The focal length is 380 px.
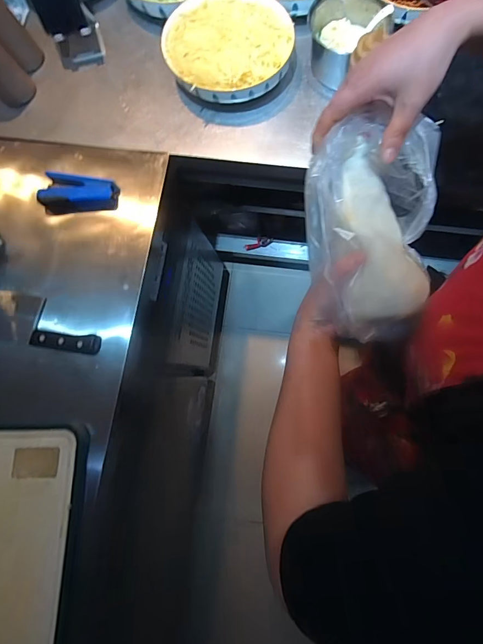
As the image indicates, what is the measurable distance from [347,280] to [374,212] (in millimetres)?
76

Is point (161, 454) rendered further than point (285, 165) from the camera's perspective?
Yes

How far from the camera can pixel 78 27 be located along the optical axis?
644 mm

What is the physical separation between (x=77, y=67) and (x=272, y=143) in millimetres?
429

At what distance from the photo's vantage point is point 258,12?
592mm

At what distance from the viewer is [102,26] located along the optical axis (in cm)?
74.4

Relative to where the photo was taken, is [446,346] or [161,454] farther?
[161,454]

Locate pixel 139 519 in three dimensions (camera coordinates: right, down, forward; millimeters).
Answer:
(-236, 463, 1051)

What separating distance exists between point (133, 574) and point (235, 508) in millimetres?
315

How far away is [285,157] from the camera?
2.070 feet

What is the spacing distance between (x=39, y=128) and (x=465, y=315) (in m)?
0.790

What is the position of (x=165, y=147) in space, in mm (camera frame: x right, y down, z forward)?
(-133, -320, 664)

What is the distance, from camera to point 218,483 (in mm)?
1217

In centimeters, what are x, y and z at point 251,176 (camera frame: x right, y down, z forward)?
(2.2, -28.7, 70.1)

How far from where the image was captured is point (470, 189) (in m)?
0.569

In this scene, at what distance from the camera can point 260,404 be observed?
139.7cm

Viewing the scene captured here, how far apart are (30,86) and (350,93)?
0.686 m

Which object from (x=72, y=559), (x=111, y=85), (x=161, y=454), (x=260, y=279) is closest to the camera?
(x=111, y=85)

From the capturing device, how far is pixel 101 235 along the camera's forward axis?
2.171 feet

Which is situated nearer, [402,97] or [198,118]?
[402,97]

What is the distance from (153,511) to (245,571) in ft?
0.905

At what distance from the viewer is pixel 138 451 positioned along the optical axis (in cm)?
114.6

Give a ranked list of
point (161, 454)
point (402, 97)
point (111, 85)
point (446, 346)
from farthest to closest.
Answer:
point (161, 454) → point (111, 85) → point (402, 97) → point (446, 346)
